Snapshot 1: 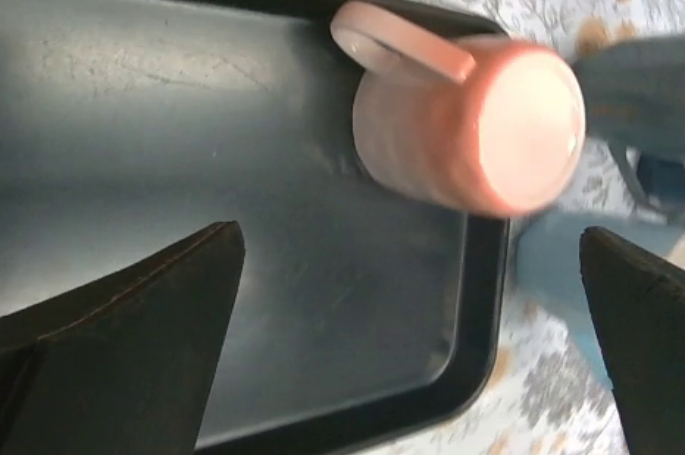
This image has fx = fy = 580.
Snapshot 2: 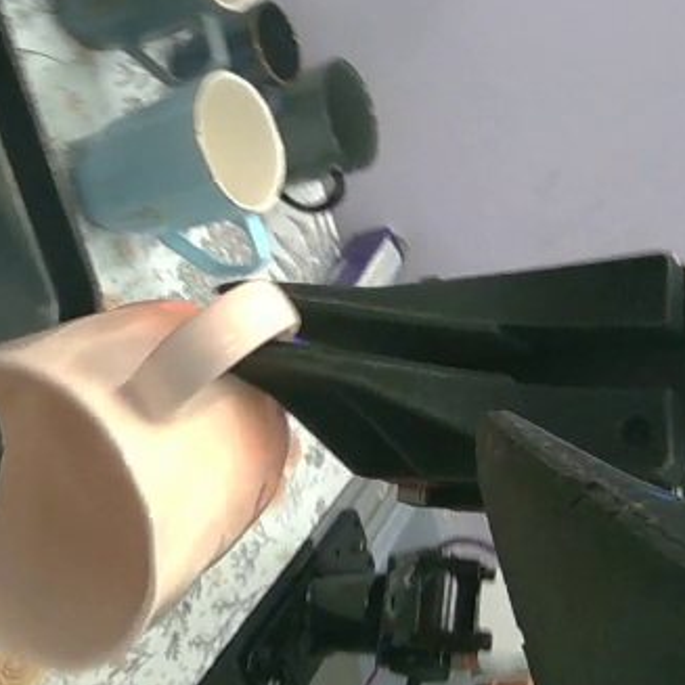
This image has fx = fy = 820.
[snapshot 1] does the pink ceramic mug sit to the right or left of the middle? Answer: Right.
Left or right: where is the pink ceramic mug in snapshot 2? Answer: Left.
